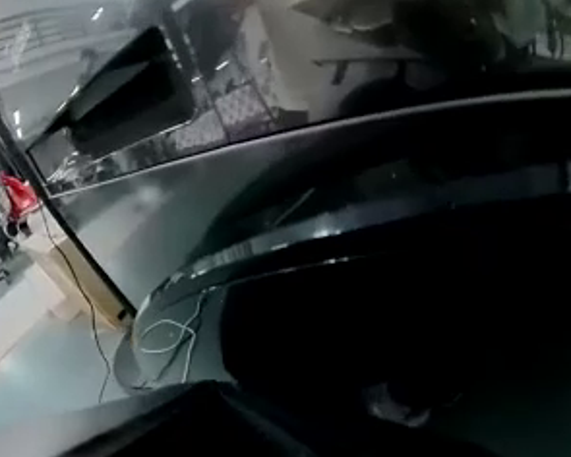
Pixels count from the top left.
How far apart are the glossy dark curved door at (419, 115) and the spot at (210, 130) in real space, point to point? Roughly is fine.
57 millimeters
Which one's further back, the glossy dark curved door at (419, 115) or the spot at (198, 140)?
the spot at (198, 140)
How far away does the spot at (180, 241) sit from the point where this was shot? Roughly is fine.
133 millimeters
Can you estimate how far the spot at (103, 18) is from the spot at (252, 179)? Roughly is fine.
72 millimeters
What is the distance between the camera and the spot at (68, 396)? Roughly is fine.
839 millimeters
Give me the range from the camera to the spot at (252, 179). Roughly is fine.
91 millimeters
